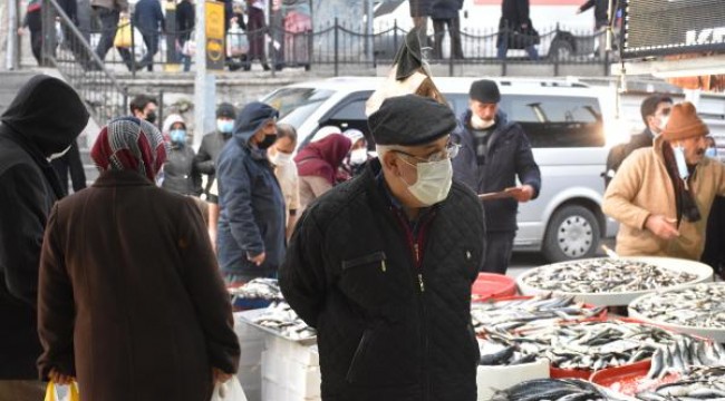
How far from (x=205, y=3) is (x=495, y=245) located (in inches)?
369

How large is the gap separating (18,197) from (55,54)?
14365mm

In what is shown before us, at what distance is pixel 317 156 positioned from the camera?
863cm

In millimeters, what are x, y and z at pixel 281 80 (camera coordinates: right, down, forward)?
(-1621, -2403, 20031)

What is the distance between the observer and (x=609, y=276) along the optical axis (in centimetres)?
697

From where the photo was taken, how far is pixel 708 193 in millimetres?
7359

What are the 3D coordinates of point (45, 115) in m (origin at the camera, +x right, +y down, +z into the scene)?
(-1.43, -0.38, 4.50)

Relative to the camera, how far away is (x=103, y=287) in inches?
156

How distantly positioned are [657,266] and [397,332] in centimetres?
416

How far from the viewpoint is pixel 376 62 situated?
20578 mm

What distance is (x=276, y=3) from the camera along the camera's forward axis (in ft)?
75.8

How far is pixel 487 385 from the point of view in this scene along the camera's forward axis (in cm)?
474

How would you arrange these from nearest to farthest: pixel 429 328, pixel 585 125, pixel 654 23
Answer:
pixel 429 328 < pixel 654 23 < pixel 585 125

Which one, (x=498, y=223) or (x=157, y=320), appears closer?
(x=157, y=320)

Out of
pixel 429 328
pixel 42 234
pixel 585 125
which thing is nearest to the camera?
pixel 429 328

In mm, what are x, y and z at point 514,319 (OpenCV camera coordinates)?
(894, 698, 5871)

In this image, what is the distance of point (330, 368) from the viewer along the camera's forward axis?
359 cm

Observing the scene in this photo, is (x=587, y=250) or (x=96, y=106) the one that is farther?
(x=96, y=106)

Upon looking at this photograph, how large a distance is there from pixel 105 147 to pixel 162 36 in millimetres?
18896

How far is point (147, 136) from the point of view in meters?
4.17

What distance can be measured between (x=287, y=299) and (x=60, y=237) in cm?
96

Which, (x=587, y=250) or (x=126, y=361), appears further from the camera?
(x=587, y=250)

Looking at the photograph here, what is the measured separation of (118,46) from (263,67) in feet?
9.95
